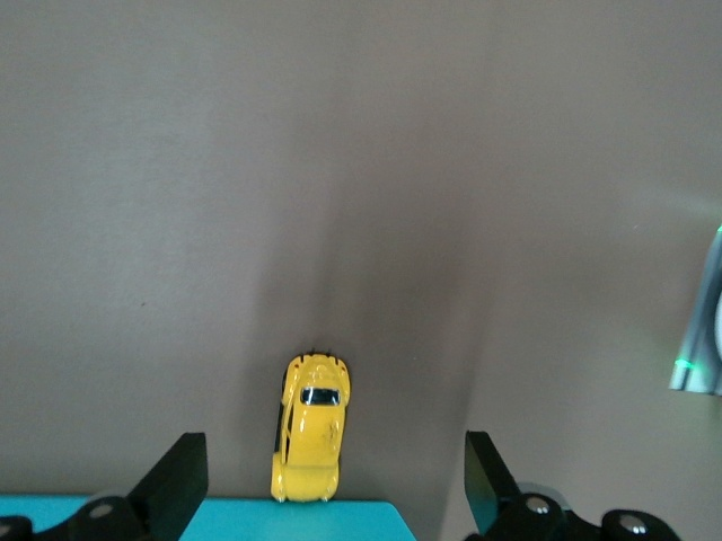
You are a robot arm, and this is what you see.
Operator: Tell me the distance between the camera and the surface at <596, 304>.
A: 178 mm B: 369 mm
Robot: B: 369 mm
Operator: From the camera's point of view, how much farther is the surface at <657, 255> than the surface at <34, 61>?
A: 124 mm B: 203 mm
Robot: A: 124 mm
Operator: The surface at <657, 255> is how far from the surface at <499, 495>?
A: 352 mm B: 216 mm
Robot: A: 352 mm
